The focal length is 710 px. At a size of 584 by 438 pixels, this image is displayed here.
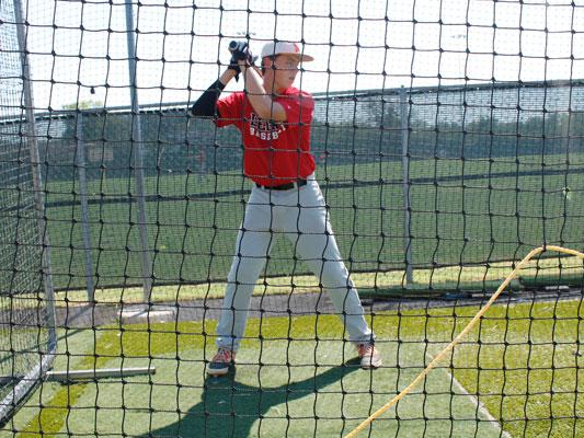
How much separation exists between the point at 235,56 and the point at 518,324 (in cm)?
291

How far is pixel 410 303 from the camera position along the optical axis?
6039 mm

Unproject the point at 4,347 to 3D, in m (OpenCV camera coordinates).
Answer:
(-1.74, 0.78, 4.31)

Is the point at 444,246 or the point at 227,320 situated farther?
the point at 444,246

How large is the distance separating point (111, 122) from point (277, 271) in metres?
2.28

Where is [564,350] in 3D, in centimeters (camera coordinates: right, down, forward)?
(166, 80, 436)

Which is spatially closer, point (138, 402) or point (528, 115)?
point (138, 402)

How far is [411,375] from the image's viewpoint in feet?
13.2

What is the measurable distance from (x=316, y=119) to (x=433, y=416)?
4068mm

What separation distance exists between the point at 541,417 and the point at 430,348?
1.21 metres

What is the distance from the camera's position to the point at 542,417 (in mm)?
3377

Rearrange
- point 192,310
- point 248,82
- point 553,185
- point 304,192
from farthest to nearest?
point 553,185, point 192,310, point 304,192, point 248,82

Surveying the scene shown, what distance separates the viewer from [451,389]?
353cm

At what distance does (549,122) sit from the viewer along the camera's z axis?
7.23 meters

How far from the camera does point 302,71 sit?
308cm

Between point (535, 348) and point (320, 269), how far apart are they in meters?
1.49

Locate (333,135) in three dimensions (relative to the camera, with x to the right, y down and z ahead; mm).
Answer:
(394, -795, 6778)

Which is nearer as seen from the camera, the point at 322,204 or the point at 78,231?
the point at 322,204

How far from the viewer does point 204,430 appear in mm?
3406

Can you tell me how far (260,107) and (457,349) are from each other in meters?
2.05

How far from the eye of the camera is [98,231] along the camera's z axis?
8.51 meters

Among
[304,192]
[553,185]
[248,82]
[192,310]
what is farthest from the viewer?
[553,185]

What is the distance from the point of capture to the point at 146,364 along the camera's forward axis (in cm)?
443
